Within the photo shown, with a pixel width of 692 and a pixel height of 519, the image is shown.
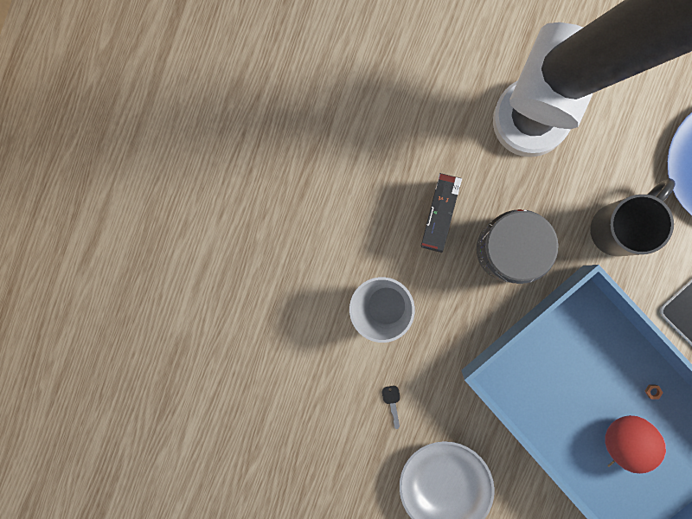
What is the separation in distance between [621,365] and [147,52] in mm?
739

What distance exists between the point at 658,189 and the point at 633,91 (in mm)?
133

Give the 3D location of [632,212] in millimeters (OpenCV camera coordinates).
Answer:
(351, -58, 792)

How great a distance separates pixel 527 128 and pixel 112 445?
2.218 feet

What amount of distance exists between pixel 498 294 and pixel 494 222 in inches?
5.00

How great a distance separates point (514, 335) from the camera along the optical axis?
751 millimetres

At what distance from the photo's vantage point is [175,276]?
0.870 metres

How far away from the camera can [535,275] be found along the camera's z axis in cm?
70.1

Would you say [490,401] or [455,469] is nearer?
[490,401]

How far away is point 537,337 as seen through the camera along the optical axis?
80.5cm

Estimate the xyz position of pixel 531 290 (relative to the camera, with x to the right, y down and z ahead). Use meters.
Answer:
(0.232, 0.038, 0.810)

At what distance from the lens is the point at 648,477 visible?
0.786m

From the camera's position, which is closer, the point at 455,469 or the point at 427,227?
the point at 427,227

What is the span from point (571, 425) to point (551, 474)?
9.0cm

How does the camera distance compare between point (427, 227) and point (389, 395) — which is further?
point (389, 395)

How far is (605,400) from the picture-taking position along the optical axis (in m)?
0.794

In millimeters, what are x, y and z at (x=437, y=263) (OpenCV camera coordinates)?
(116, 5, 826)

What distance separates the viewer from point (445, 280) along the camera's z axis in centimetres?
82.4

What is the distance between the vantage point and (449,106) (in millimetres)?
827

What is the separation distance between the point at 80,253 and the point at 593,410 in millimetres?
703

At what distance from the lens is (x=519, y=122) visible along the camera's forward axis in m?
0.755
